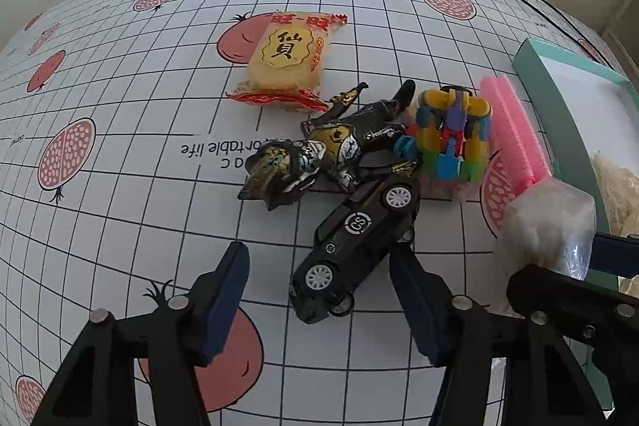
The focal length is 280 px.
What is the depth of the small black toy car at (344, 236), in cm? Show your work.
Real span ≈ 2.9 cm
Edges: (324, 219), (376, 265)
Span in the image = √((376 - 324)² + (265 - 219)²) = 69 px
Depth = focal length × real span / span in the image = 280 × 2.9 / 69 = 11.8 cm
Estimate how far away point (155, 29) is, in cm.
21.1
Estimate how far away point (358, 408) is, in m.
0.097
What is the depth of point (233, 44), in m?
0.194
